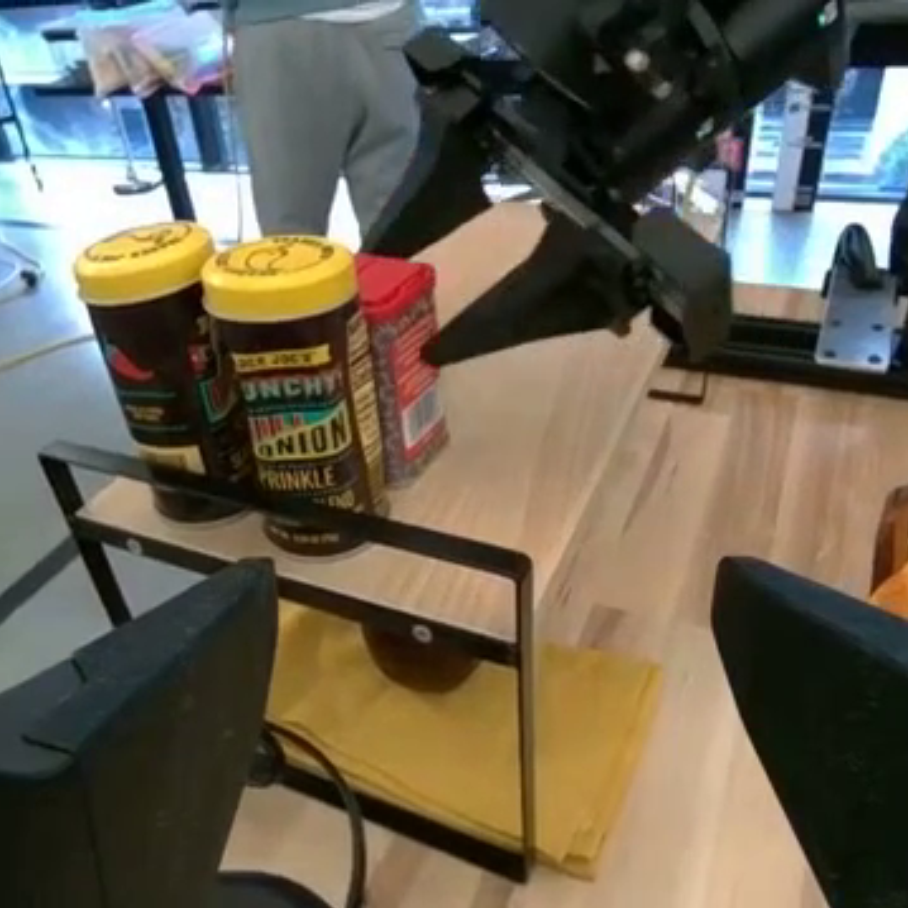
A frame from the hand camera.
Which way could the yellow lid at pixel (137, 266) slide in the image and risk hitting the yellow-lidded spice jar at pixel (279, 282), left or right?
right
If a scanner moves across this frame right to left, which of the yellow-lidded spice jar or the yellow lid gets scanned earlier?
the yellow-lidded spice jar
